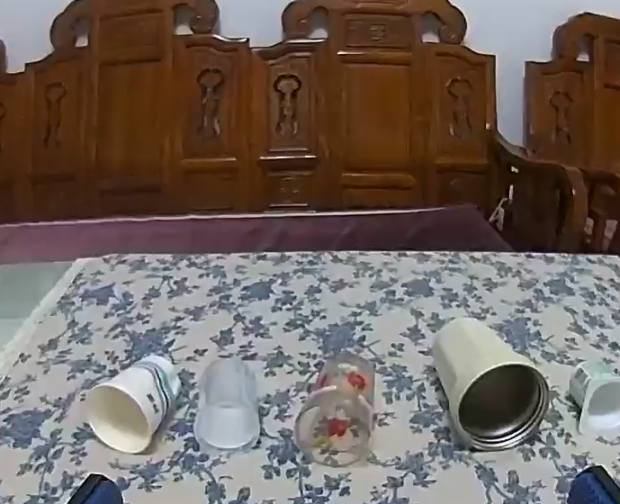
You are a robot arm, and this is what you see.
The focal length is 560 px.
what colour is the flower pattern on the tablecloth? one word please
blue
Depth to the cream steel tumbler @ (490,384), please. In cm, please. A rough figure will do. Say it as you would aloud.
forty-eight centimetres
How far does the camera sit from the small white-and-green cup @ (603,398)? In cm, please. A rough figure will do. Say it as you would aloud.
forty-seven centimetres
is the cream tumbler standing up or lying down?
it's lying on its side with its open end facing the camera.
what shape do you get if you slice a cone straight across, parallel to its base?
you get a circle.
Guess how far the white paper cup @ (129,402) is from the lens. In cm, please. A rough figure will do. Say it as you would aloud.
forty-five centimetres
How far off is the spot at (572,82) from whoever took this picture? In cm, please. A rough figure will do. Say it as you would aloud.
one hundred fifty centimetres
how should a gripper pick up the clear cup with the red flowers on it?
grip it gently around the sides so it doesn't crack or slip.
